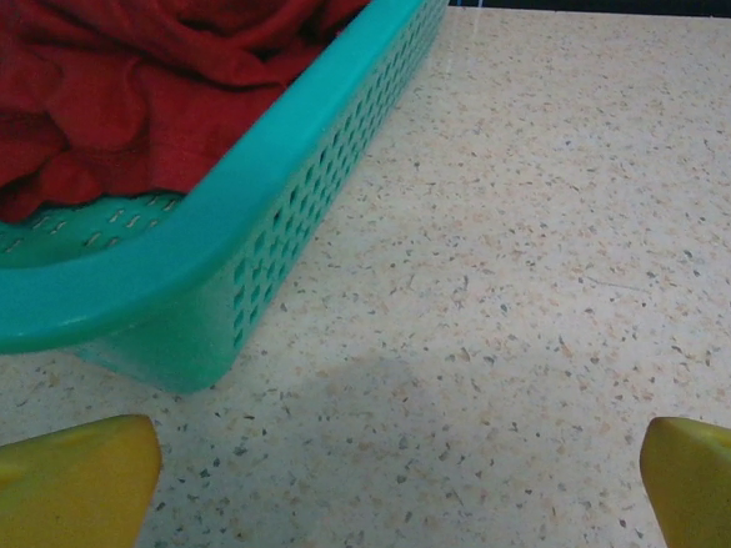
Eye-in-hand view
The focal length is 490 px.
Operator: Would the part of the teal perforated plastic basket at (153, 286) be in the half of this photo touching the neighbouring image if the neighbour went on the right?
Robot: no
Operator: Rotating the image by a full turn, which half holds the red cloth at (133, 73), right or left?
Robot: left
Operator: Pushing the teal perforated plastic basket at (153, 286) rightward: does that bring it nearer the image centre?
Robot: yes
